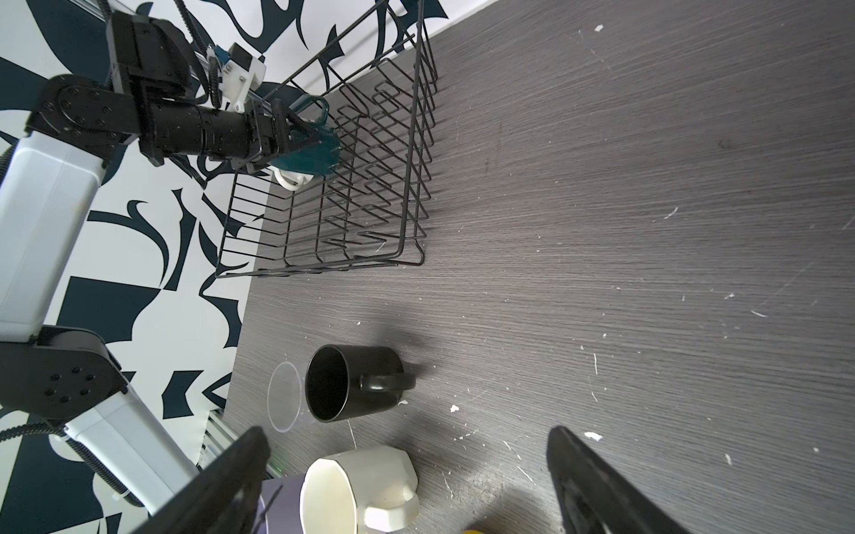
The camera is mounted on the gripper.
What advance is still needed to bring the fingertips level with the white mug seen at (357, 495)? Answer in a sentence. Along the tool axis, the white mug seen at (357, 495) sits beyond the tool tip by 9.7 cm.
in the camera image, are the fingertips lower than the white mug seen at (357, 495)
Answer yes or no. No.
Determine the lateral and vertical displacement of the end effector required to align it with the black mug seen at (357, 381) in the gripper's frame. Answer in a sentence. In the gripper frame, pointing the fingers straight at the black mug seen at (357, 381) calls for a shift of 6.6 cm left and 16.1 cm down.
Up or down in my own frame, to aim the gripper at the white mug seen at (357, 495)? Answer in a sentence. To aim directly at the white mug seen at (357, 495), the end effector must shift, in its own frame, down.
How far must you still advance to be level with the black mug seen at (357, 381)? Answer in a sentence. Moving straight along its axis, the tool tip reaches the level of the black mug seen at (357, 381) after 18.1 cm.
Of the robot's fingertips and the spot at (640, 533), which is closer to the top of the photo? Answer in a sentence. The robot's fingertips are nearer the top of the photo than the spot at (640, 533).
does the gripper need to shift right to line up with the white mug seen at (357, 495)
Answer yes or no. No
